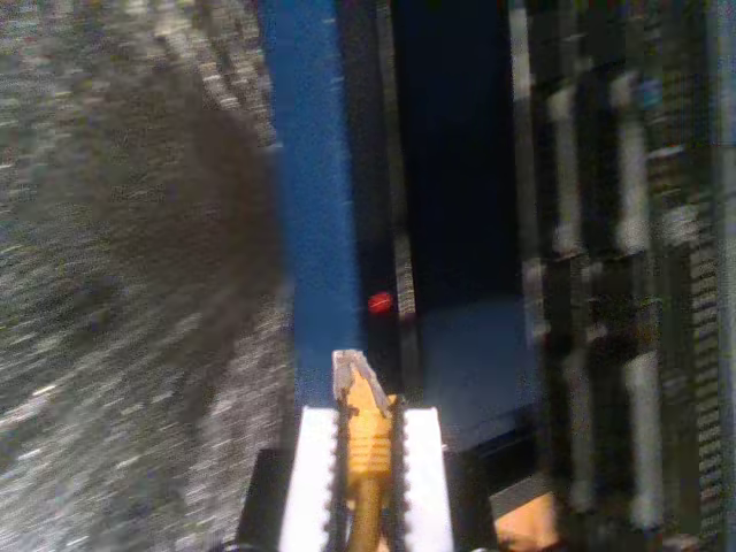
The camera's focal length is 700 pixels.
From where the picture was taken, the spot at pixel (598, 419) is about 296 millimetres away.
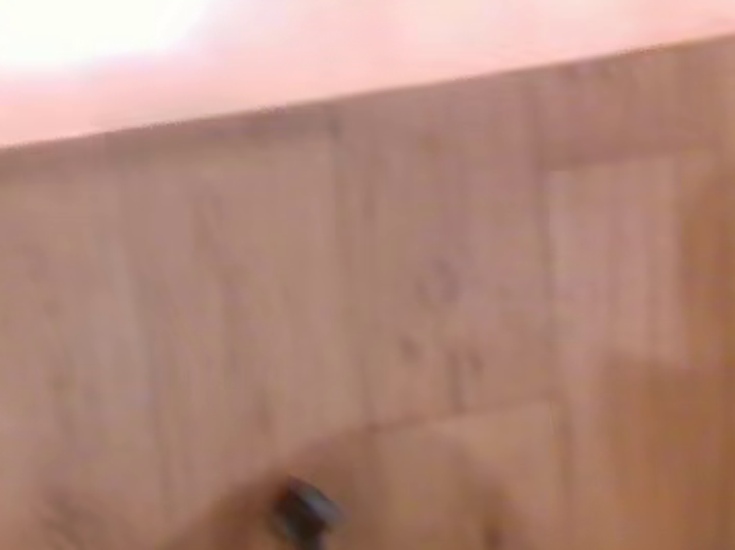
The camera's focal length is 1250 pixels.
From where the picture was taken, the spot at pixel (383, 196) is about 325 millimetres away.
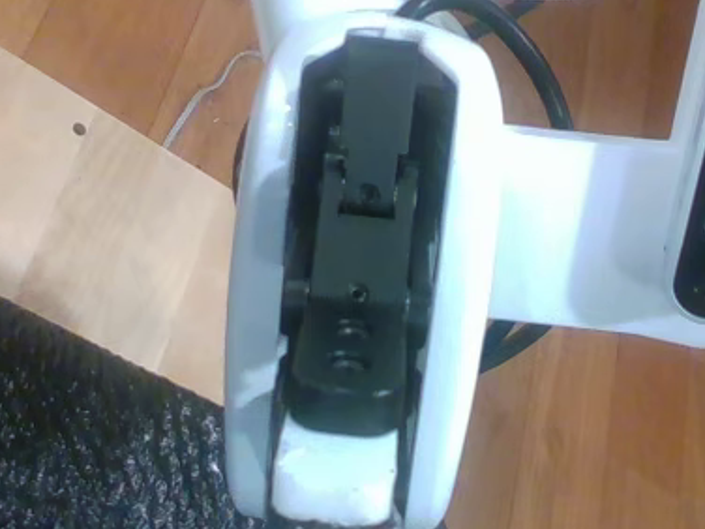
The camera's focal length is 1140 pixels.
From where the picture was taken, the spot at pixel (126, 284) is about 668 millimetres away.
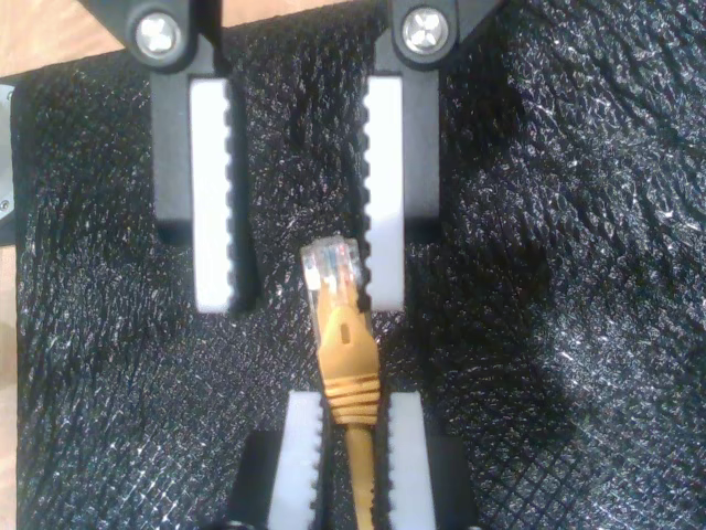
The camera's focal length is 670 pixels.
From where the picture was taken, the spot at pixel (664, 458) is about 330 millimetres away.
